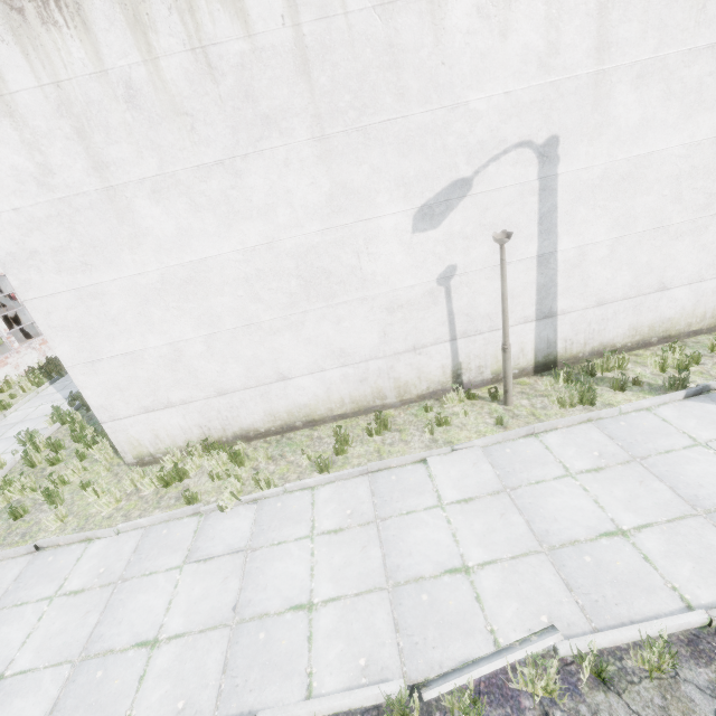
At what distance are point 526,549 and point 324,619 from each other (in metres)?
2.63

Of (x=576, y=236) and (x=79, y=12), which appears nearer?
(x=79, y=12)

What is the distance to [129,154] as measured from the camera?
18.1 ft

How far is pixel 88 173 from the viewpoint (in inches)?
220

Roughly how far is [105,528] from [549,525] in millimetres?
7357

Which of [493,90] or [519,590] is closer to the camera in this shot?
[519,590]

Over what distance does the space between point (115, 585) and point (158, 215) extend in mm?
5790

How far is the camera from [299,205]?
6.05 m

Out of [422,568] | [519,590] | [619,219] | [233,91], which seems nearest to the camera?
[519,590]

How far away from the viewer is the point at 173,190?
5.79 metres

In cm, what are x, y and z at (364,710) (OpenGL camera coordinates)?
(6, -343, -348)

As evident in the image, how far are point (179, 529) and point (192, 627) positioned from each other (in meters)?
1.85

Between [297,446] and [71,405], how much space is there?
9060mm

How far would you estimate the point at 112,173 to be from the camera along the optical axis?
5.61m

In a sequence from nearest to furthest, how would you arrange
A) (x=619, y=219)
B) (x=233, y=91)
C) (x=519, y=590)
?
(x=519, y=590), (x=233, y=91), (x=619, y=219)

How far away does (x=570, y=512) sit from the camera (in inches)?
191

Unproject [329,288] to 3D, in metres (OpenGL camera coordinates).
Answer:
(-0.53, 1.31, -6.68)

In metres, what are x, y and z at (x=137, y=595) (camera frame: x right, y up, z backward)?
(-3.16, -3.40, -5.12)

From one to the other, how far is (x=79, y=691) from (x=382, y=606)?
3631 mm

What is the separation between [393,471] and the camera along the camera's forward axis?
622 centimetres

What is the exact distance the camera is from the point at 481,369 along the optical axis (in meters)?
7.74

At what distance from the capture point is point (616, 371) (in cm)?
738

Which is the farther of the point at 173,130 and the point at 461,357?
the point at 461,357
